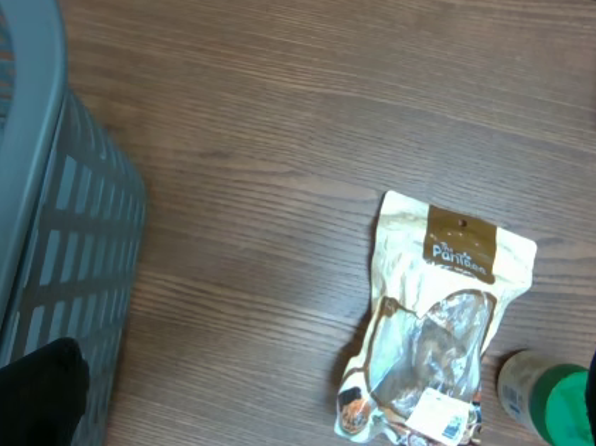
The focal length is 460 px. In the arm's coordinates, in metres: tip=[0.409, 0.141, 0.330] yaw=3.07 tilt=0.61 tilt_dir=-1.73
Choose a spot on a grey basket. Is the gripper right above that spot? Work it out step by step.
Grey basket: at (2, 189)
Going straight down, the gripper lands at: (290, 293)
Error right in the picture: about -0.102 m
Error up in the picture: about 0.046 m
Picture right, in the arm's axes = (cos(yaw), sin(yaw)) = (cos(3.07), sin(3.07)) = (-0.997, 0.072)
Picture up, in the arm's axes = (-sin(yaw), cos(yaw)) = (-0.072, -0.997)
Move = error right * picture right + error up * picture up = -0.102 * (-0.997, 0.072) + 0.046 * (-0.072, -0.997) = (0.098, -0.053) m
Goal = tip + move = (0.409, 0.141) + (0.098, -0.053) = (0.507, 0.088) m
Length of the move = sqrt(0.098^2 + (-0.053)^2) = 0.111 m
Lined up (within 0.02 m)? 0.111 >= 0.02, so no
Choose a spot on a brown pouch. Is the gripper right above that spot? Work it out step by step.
Brown pouch: at (450, 264)
Going straight down, the gripper lands at: (290, 293)
Error right in the picture: about 0.141 m
Error up in the picture: about 0.028 m
Picture right, in the arm's axes = (cos(yaw), sin(yaw)) = (cos(3.07), sin(3.07)) = (-0.997, 0.072)
Picture up, in the arm's axes = (-sin(yaw), cos(yaw)) = (-0.072, -0.997)
Move = error right * picture right + error up * picture up = 0.141 * (-0.997, 0.072) + 0.028 * (-0.072, -0.997) = (-0.143, -0.018) m
Goal = tip + move = (0.409, 0.141) + (-0.143, -0.018) = (0.266, 0.123) m
Length of the move = sqrt((-0.143)^2 + (-0.018)^2) = 0.144 m
Lined up (within 0.02 m)? 0.144 >= 0.02, so no
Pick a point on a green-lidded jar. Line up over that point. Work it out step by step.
Green-lidded jar: at (542, 384)
Going straight down, the gripper lands at: (290, 293)
Error right in the picture: about 0.199 m
Error up in the picture: about -0.066 m
Picture right, in the arm's axes = (cos(yaw), sin(yaw)) = (cos(3.07), sin(3.07)) = (-0.997, 0.072)
Picture up, in the arm's axes = (-sin(yaw), cos(yaw)) = (-0.072, -0.997)
Move = error right * picture right + error up * picture up = 0.199 * (-0.997, 0.072) + (-0.066) * (-0.072, -0.997) = (-0.194, 0.080) m
Goal = tip + move = (0.409, 0.141) + (-0.194, 0.080) = (0.215, 0.221) m
Length of the move = sqrt((-0.194)^2 + 0.080^2) = 0.210 m
Already lined up (within 0.02 m)? 0.210 >= 0.02, so no
